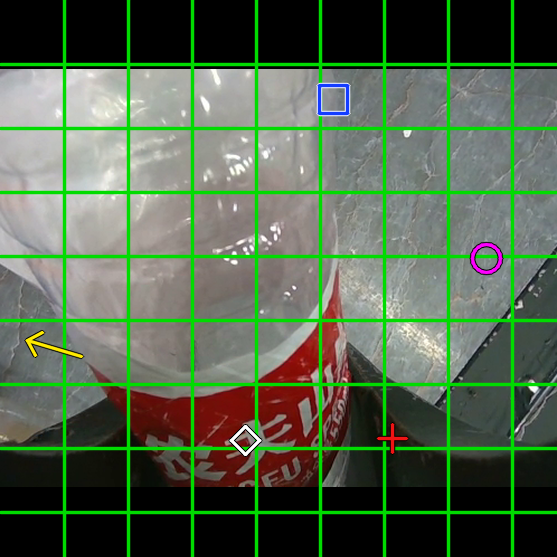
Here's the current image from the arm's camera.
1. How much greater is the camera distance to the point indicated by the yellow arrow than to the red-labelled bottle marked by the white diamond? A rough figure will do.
21 cm.
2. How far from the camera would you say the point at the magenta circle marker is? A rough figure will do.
34 cm.
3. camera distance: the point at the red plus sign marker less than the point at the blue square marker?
Yes.
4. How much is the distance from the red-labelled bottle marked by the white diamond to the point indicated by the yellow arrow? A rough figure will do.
26 cm.
